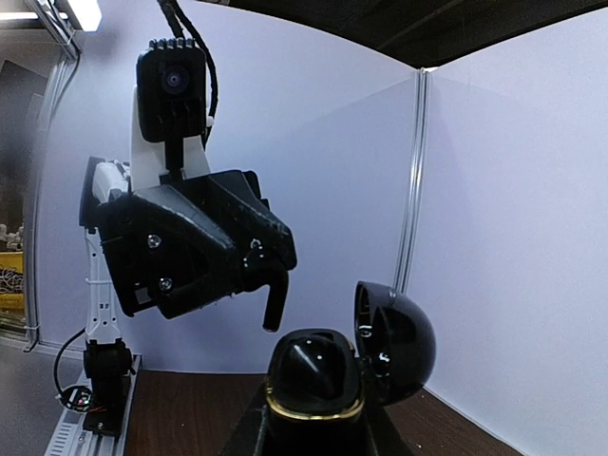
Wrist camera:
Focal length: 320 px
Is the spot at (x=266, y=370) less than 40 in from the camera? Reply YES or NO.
YES.

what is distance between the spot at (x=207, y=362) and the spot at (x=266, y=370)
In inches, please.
About 6.3 in apart.

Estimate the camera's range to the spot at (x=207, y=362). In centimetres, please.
Around 74.4 cm.

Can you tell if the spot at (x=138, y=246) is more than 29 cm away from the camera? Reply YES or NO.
NO.

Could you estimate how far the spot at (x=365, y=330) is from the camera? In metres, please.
The depth is 0.090 m.

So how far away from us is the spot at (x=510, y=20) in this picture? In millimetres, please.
About 1833 mm from the camera.

